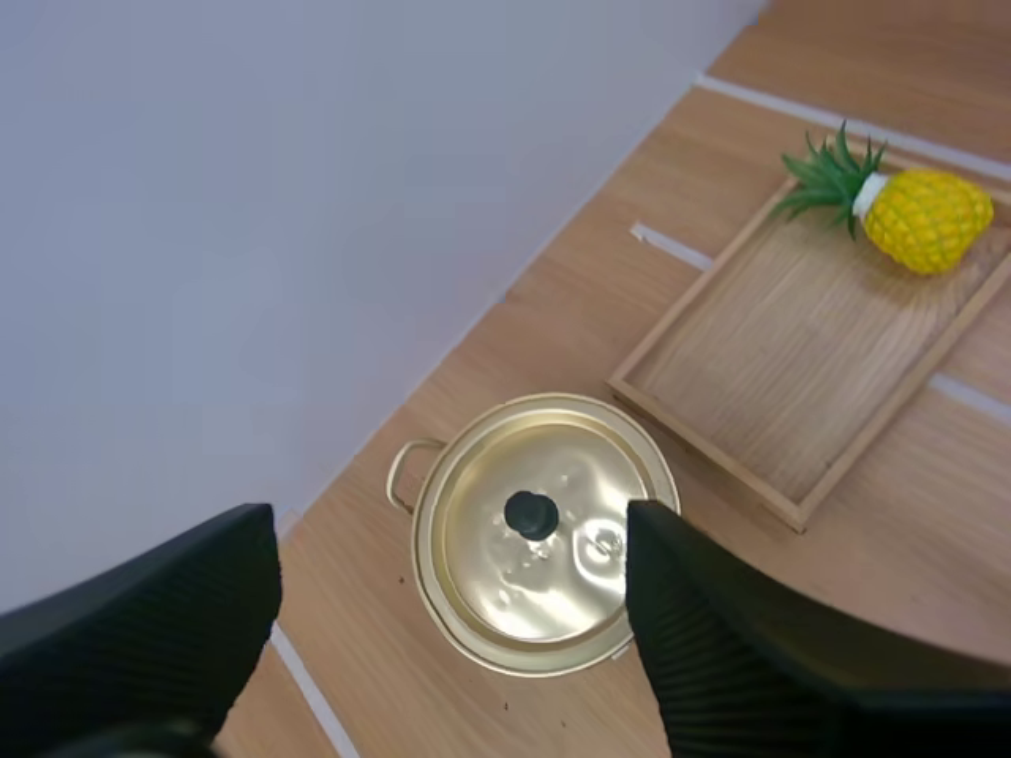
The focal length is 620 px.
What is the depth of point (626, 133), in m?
0.622
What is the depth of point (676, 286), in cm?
55.0
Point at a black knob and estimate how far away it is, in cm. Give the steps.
Location: (529, 512)
Edge pixels: (504, 516), (558, 516)
Apparent size = 558 - 504 = 54 px
Real size ≈ 3.7 cm
Depth = focal length * real size / apparent size = 620 * 3.7 / 54 = 42.5 cm
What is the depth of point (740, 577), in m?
0.081
